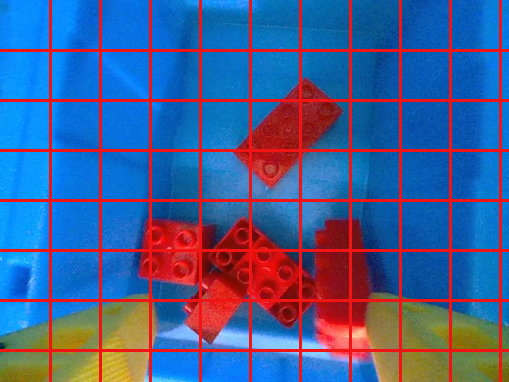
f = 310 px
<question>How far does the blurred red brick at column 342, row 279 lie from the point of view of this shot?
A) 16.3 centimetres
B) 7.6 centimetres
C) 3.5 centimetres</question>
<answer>A)</answer>
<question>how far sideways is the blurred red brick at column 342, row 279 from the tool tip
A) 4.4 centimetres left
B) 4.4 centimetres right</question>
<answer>B)</answer>
